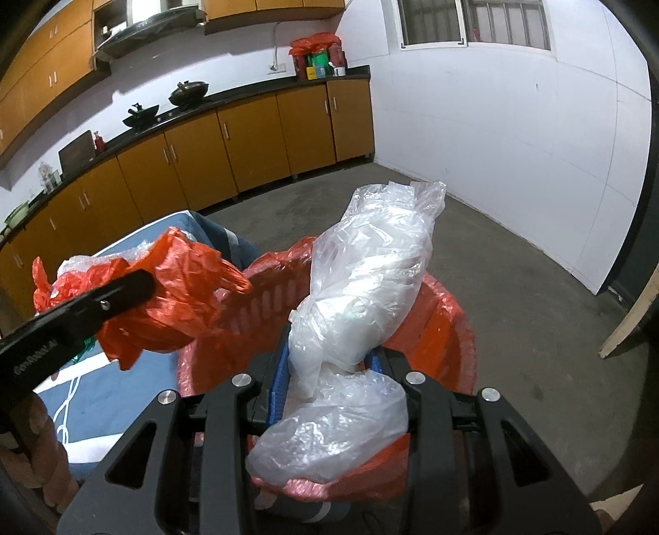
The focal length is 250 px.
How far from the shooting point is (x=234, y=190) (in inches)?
66.24

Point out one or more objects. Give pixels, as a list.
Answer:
- clear plastic bag (363, 296)

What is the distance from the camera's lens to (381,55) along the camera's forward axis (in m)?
1.321

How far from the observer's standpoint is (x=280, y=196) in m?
1.723

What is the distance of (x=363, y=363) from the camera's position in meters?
0.094

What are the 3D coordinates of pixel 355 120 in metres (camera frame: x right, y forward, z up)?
(0.201, 1.743, 1.158)

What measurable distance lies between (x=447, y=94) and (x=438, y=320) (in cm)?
144.8

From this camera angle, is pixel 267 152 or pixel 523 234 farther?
pixel 267 152

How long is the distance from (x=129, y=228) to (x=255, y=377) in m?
1.986

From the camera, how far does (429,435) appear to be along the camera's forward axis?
0.168 feet

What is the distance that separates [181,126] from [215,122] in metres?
0.232

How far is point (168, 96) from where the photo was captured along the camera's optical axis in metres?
1.409

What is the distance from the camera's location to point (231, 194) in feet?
5.526

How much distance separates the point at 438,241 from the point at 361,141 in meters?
1.213

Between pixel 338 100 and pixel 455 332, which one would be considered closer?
pixel 455 332

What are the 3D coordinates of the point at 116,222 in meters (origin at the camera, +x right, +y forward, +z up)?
(-1.540, 1.336, 0.332)

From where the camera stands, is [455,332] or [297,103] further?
[297,103]

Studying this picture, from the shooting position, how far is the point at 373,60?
141.7 cm
